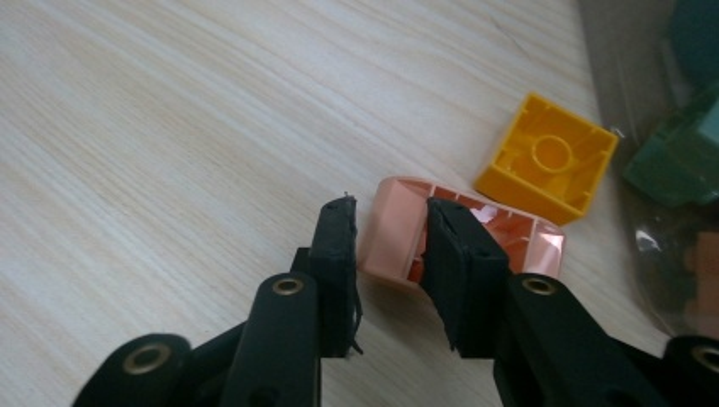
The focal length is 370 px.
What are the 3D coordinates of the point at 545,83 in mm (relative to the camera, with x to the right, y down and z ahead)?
(76, -48, 149)

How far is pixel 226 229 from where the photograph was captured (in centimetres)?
12.9

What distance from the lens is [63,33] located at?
153 millimetres

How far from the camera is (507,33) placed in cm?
15.7

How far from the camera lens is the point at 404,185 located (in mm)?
102

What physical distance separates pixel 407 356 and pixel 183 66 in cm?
13.9

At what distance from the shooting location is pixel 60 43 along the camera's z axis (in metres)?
0.15

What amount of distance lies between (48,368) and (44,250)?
3.9 centimetres

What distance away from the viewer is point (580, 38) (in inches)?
6.16

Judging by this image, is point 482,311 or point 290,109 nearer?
point 482,311

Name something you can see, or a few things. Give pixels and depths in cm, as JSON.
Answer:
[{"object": "yellow hollow plastic block", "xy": [548, 158], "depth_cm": 12.2}, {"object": "salmon-pink hollow plastic block", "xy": [394, 234], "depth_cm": 9.7}]

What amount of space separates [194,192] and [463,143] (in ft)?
0.33

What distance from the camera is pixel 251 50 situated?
5.97 inches

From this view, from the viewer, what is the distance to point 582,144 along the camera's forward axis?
122mm

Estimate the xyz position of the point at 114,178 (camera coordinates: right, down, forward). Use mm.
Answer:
(-89, -9, 134)

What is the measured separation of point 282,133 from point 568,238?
0.11 metres

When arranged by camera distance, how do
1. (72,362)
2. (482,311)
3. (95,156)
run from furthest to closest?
(95,156)
(72,362)
(482,311)

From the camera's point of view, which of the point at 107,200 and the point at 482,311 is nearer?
the point at 482,311
